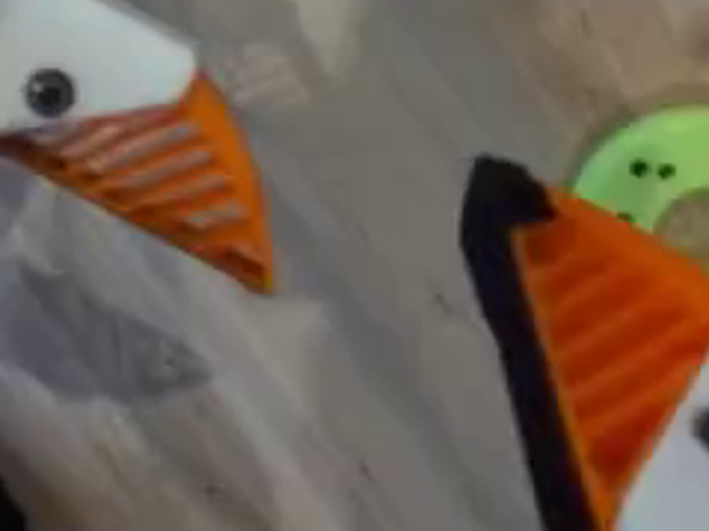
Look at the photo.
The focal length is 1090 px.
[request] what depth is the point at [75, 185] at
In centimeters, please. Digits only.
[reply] 24.0
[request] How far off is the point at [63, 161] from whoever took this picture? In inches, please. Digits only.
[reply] 9.3
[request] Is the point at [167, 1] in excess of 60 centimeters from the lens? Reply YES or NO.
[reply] NO
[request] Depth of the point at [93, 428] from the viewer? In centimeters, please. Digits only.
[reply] 44.4
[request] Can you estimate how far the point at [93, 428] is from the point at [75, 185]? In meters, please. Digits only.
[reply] 0.225
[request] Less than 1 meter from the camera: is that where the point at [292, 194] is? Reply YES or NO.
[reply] YES
